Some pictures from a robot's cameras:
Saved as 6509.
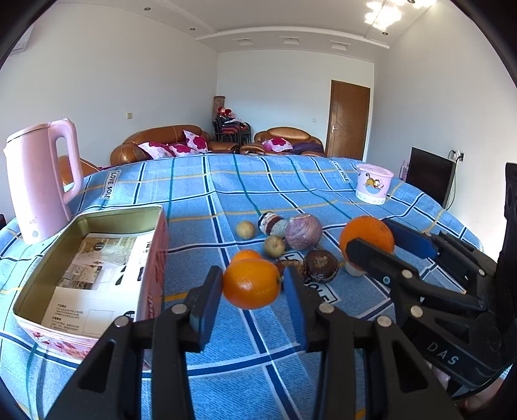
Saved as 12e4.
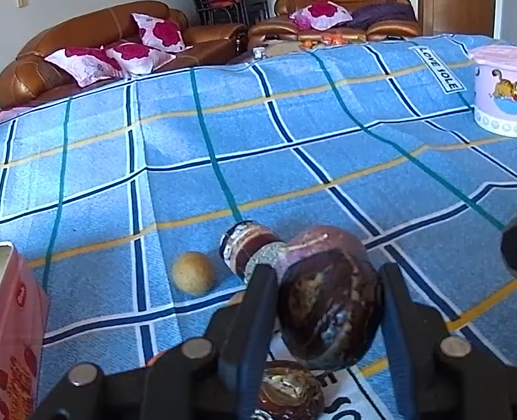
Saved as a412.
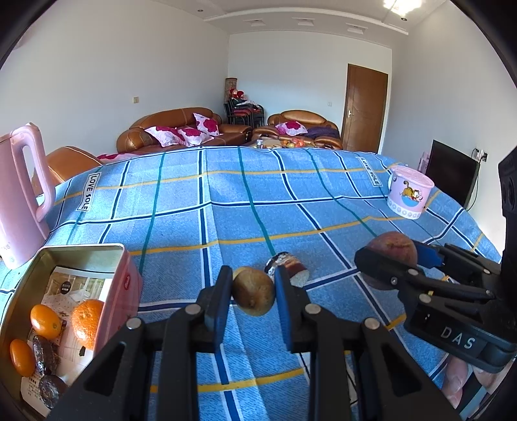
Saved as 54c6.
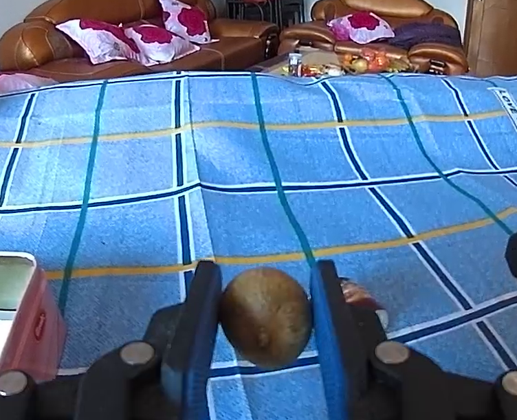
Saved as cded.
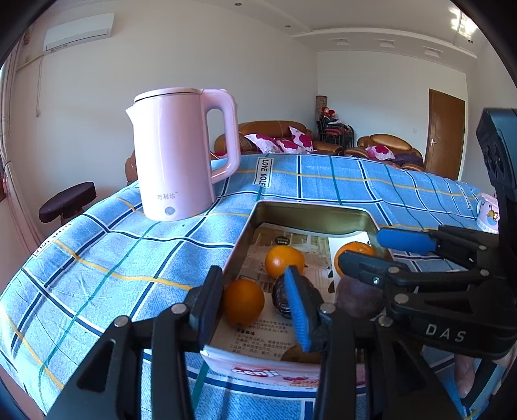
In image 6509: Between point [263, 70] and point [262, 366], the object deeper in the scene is point [263, 70].
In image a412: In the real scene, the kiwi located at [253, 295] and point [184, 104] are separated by 139.0 inches, point to point.
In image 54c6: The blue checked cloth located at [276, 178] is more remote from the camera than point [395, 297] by 4.0 inches.
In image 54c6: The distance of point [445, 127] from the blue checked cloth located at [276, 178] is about 8.0 inches.
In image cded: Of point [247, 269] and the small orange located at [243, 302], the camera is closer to the small orange located at [243, 302].
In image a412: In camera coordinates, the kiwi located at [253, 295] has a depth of 4.2 inches.
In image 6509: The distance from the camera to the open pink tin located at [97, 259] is 7.9 inches.
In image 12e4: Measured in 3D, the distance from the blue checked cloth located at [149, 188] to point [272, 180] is 4.1 inches.
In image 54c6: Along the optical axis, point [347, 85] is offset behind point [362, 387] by 13.9 inches.
